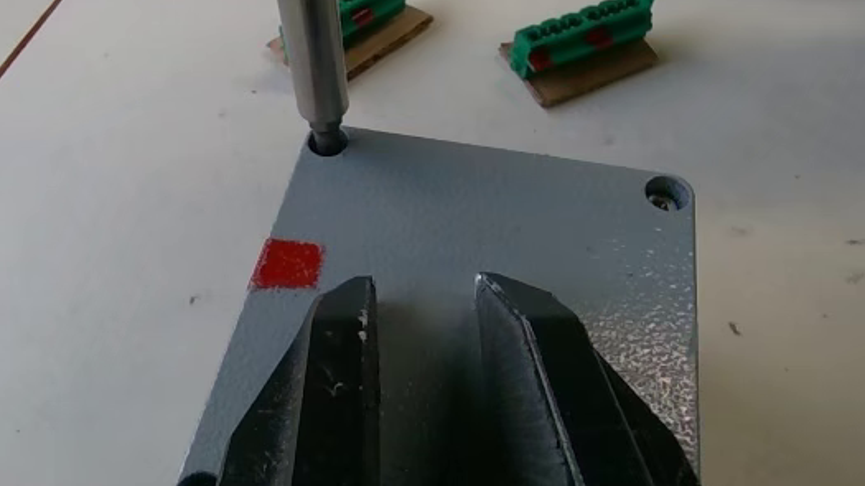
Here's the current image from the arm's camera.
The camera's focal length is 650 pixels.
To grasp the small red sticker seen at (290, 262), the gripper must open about 1 cm.
